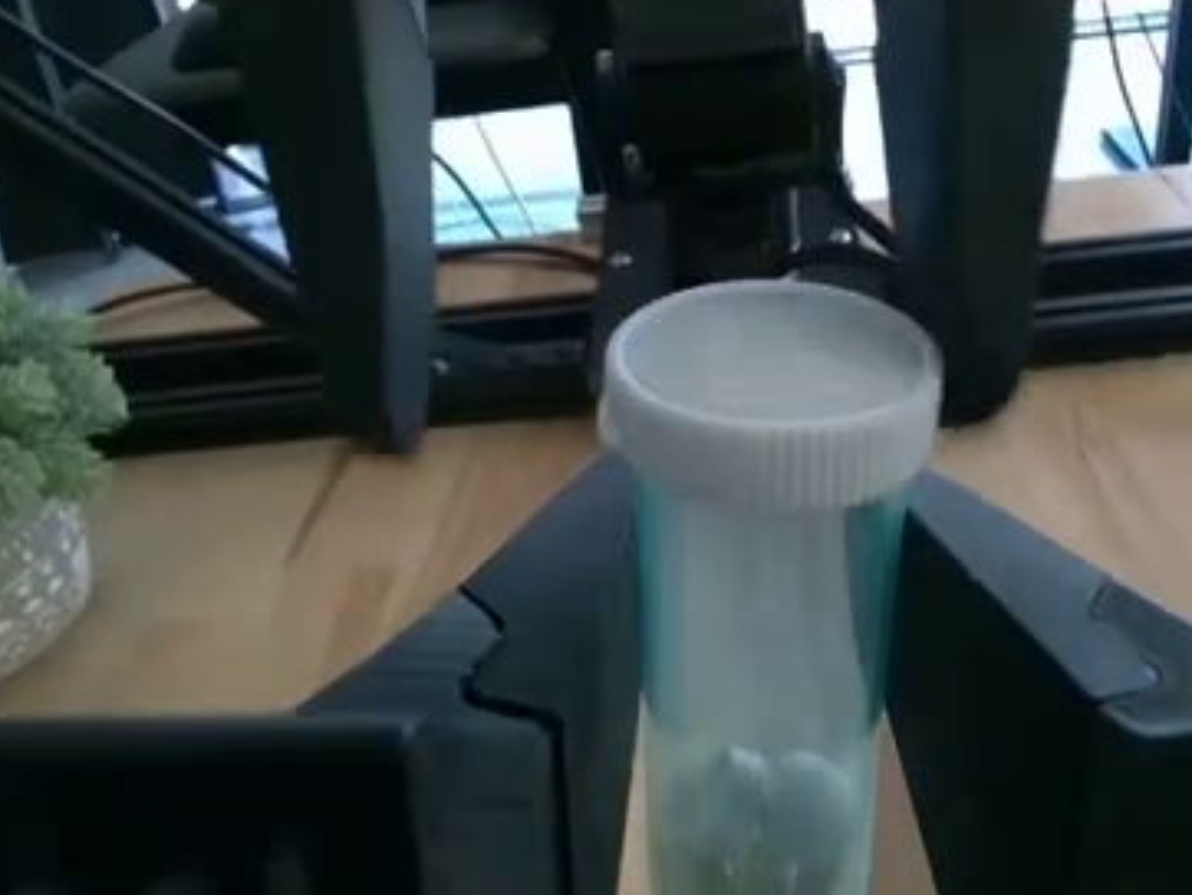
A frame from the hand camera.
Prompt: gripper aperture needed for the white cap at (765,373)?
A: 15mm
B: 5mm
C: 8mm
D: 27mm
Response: D

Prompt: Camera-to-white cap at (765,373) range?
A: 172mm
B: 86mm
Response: B

